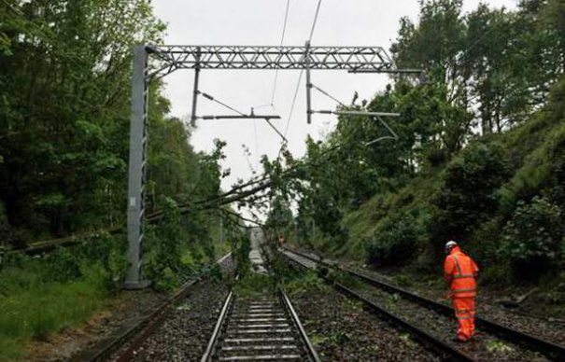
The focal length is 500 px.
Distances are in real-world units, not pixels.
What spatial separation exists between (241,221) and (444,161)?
19089 millimetres

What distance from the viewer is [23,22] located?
1143cm

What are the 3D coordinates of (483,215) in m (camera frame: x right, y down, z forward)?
(6.78, 1.15, 16.97)

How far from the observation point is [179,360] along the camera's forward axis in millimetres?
7711

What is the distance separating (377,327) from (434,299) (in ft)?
13.7

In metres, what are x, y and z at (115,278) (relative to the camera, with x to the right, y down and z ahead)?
(-5.03, 2.94, 15.12)

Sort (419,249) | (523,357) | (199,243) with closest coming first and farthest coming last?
1. (523,357)
2. (199,243)
3. (419,249)

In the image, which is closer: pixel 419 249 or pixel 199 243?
pixel 199 243

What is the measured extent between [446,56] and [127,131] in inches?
1029

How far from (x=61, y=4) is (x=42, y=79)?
3089 mm

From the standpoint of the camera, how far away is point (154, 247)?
1627 centimetres

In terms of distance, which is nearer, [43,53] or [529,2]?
[43,53]

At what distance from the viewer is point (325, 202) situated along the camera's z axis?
1555cm

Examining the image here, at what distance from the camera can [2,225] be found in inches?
630

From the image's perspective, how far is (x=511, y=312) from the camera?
11164 mm

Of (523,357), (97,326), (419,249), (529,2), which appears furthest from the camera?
(529,2)

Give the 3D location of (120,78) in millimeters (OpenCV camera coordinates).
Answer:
(-8506, -5353, 26312)

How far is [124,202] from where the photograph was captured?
2592 centimetres

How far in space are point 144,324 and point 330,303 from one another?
5.15 m

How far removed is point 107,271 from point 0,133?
708 centimetres

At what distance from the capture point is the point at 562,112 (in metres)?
19.2

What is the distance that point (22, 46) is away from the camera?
18.6 m

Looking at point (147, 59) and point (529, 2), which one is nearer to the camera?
point (147, 59)
